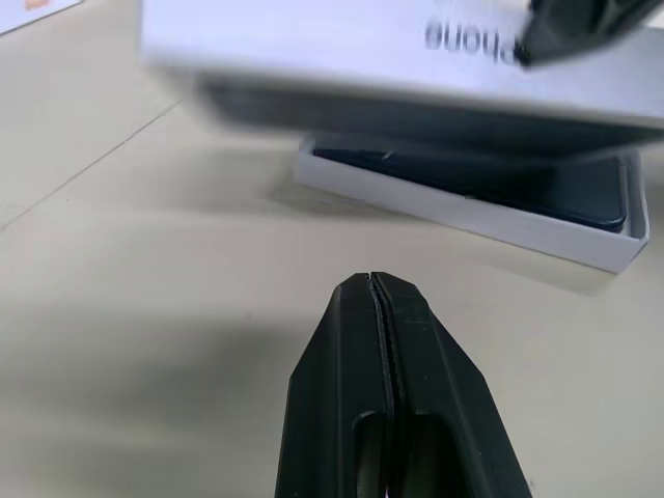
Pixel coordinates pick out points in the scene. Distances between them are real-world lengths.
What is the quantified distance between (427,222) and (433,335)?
0.140m

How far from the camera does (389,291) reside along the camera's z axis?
0.081m

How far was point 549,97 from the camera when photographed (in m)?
0.118

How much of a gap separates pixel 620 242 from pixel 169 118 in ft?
0.853

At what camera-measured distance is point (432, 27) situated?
0.391 ft

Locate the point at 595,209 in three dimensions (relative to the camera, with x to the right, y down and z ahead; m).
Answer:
(0.123, -0.020, 0.185)

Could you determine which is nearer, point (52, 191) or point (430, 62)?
point (430, 62)

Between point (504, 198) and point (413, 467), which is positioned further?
point (504, 198)

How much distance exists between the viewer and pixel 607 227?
180 mm

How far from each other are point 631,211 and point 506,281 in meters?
0.075

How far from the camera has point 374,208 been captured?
20.8 centimetres

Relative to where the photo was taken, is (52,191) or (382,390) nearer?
(382,390)

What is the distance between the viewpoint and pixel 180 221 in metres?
0.199

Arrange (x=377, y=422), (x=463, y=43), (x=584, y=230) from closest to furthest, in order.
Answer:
(x=377, y=422), (x=463, y=43), (x=584, y=230)

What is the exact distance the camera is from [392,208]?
0.207 metres

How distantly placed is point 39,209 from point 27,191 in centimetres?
1.9

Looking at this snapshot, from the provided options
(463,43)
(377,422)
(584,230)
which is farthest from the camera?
(584,230)

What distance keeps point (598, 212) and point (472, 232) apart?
0.185 feet

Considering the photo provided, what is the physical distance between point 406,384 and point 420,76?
94mm

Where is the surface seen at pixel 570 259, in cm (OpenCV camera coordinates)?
(11.3, 0.4, 18.8)

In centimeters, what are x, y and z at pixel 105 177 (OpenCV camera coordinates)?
(-12.4, -4.1, 22.2)

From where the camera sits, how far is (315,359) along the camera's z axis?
2.64 inches

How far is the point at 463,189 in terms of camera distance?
0.629 feet
